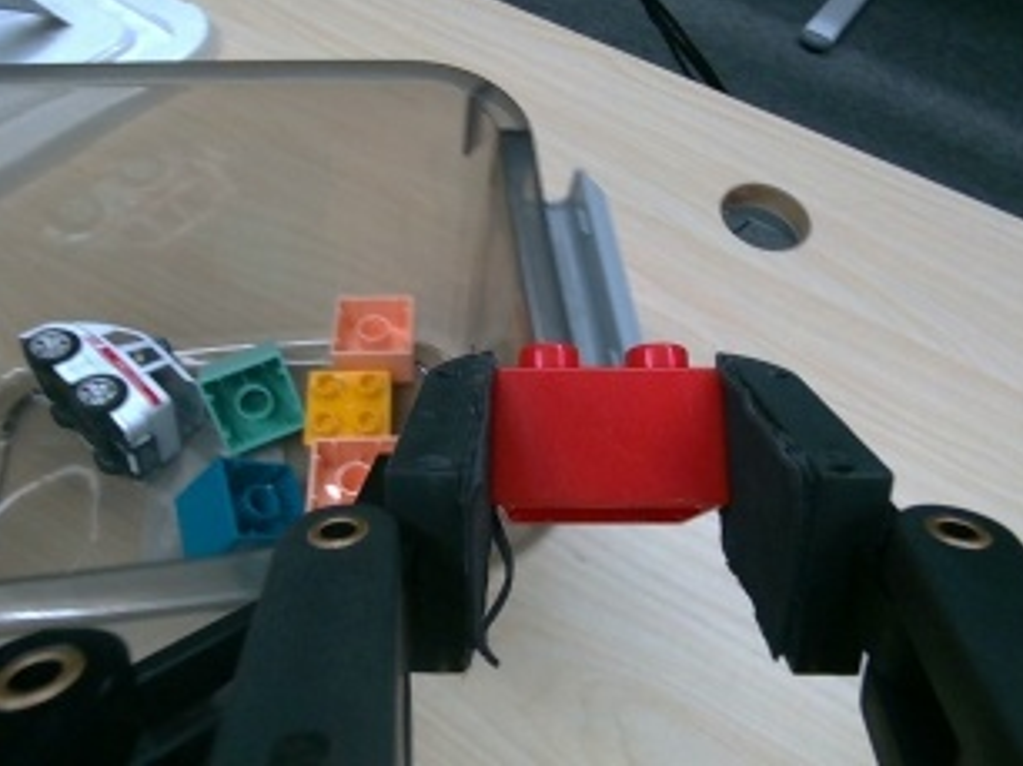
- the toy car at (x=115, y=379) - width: 0.052 m
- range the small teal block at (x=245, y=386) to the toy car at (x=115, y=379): 0.044 m
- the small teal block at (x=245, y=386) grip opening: 0.032 m
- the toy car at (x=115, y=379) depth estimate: 0.252 m
